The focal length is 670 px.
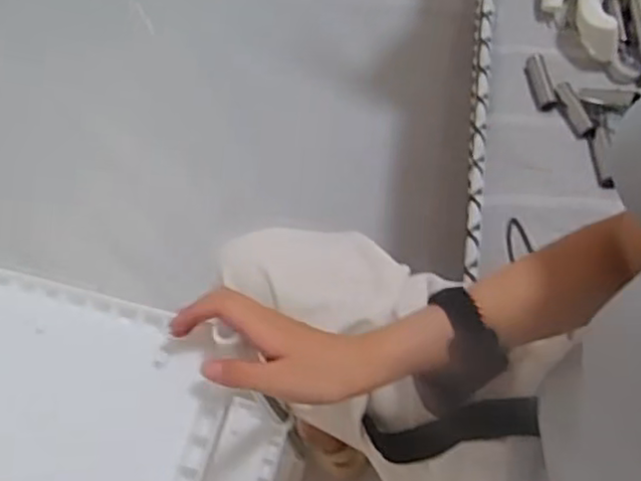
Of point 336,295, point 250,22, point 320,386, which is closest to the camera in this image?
point 320,386

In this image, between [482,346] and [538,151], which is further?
[538,151]

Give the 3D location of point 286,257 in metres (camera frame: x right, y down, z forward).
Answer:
(-0.036, 0.018, 0.706)

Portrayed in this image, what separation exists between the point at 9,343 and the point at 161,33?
1.109m

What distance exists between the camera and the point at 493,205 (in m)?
0.785

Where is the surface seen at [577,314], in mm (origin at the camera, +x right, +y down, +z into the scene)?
(176, 51, 455)

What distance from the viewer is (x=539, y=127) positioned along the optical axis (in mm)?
832

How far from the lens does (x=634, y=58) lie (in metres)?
0.859

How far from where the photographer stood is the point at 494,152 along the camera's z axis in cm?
81.9

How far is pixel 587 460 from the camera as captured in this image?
1.340ft

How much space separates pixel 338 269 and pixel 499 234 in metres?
0.203

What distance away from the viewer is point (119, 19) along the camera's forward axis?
60.19 inches

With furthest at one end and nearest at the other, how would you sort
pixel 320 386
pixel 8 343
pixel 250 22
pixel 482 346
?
1. pixel 250 22
2. pixel 8 343
3. pixel 482 346
4. pixel 320 386

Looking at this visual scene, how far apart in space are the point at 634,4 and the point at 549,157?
265mm

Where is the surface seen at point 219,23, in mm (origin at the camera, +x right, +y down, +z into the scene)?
(-233, -503, 1540)

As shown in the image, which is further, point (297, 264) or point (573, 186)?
point (573, 186)

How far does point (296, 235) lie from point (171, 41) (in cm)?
99.3

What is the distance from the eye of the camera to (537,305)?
1.491 ft

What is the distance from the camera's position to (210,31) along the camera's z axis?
1549mm

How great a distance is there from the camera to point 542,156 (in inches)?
32.05

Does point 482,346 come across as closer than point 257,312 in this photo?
No

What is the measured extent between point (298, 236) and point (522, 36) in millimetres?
441

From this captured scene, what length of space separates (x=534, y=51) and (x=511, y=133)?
144 mm
